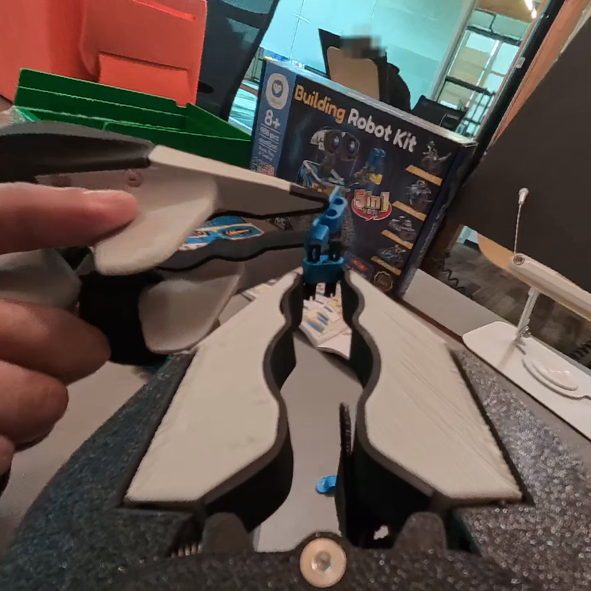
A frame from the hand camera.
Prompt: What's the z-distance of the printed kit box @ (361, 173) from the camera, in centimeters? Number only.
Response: 52.9

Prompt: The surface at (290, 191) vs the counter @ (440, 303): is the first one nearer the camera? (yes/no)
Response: Yes.

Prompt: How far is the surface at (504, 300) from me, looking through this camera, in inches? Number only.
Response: 110.0

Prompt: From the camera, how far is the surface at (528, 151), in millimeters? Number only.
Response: 458

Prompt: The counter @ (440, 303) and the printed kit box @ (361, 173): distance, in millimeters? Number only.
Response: 240

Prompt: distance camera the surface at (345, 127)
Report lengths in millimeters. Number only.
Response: 525

